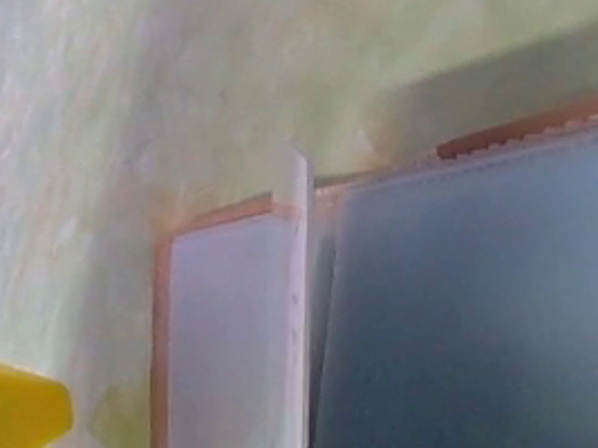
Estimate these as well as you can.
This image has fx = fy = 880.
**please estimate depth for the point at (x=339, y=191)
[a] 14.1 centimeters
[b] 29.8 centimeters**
a

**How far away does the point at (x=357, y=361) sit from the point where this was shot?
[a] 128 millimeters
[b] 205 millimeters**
a

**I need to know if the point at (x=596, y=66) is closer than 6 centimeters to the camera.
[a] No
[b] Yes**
a

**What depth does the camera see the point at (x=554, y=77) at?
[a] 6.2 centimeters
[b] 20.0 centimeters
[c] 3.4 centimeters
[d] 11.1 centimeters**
d

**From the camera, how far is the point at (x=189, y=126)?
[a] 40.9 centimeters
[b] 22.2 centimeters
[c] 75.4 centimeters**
b

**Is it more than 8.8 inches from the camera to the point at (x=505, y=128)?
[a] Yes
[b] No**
b

